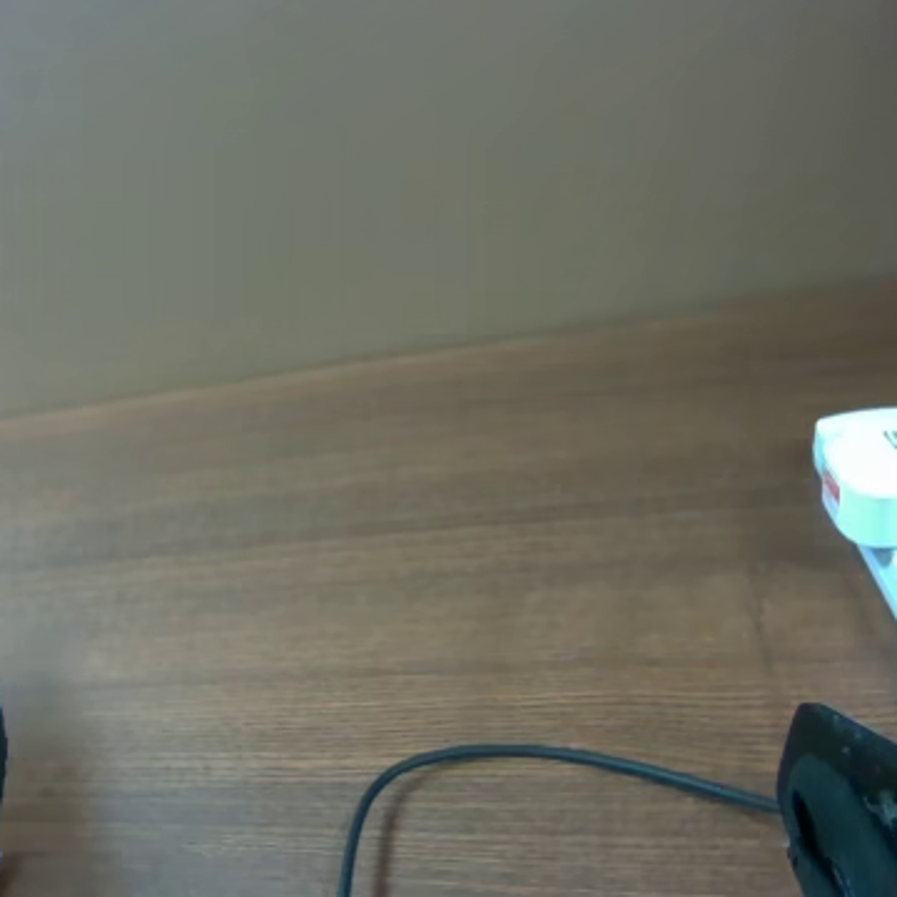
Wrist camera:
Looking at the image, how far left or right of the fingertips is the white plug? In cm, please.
Right: 18 centimetres.

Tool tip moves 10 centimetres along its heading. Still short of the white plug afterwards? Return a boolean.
True

